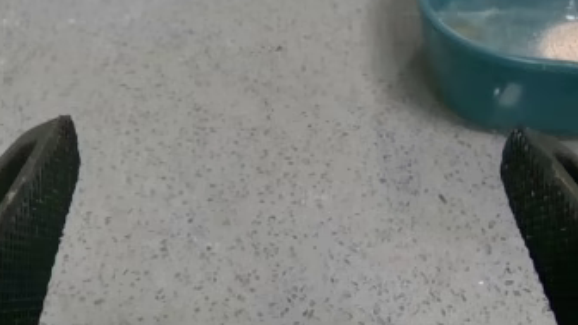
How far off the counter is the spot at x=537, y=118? 2.4cm
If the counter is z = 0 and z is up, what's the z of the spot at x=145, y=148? 0.0cm
